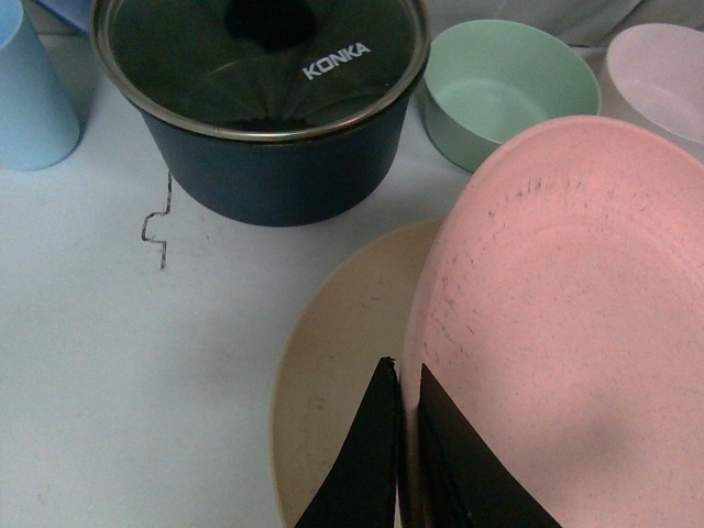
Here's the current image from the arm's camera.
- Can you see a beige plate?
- Yes.
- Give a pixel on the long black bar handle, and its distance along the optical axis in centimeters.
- I can't see the long black bar handle here.
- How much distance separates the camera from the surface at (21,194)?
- 27.0 cm.
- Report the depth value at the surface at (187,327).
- 23.9 cm.
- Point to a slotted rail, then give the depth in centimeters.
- I can't tell, because I don't see any slotted rail.
